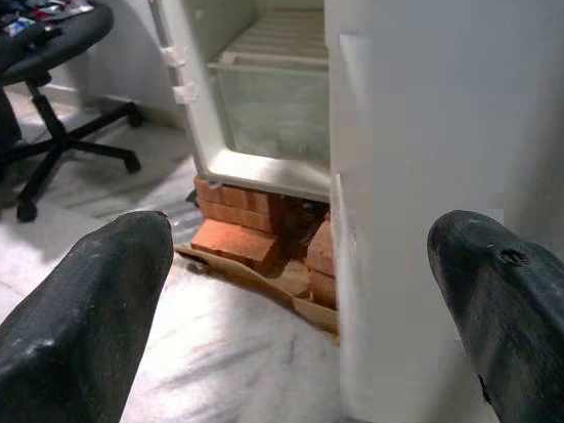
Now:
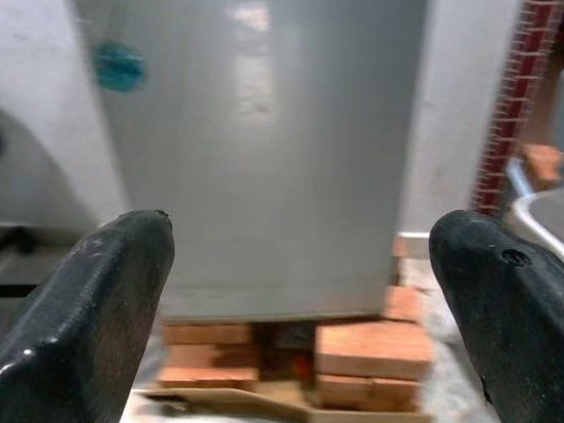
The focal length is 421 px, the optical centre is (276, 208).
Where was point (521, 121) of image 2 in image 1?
out of view
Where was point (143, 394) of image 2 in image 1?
[177, 250]
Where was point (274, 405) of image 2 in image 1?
[271, 286]
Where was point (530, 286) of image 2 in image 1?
on the gripper
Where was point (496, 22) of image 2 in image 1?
out of view
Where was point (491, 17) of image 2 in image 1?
out of view
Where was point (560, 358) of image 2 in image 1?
on the gripper
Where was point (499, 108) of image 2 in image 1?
out of view
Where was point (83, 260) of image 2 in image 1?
on the gripper
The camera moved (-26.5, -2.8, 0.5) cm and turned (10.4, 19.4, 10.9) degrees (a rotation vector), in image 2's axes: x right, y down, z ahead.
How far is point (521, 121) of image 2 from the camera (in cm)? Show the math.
In image 1: out of view, so can't triangulate
Depth by eye: about 96.0 cm
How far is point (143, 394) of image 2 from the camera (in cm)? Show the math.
In image 1: (177, 250)
Lens distortion: small
With the camera's turn undone = (177, 250) rotated by (-10.4, -19.4, -10.9) degrees = (19, 380)
Shift in x = 19 - 143 = -124 px
Pixels from centre = 19 - 276 = -257 px
Depth = (focal length * move right - pixels from centre * move ahead) / shift = (421 * (-26.5) - (-257) * 0.5) / (-124) = (-11156.5 - (-128.5)) / (-124) = -11028 / (-124) = 88.9 cm
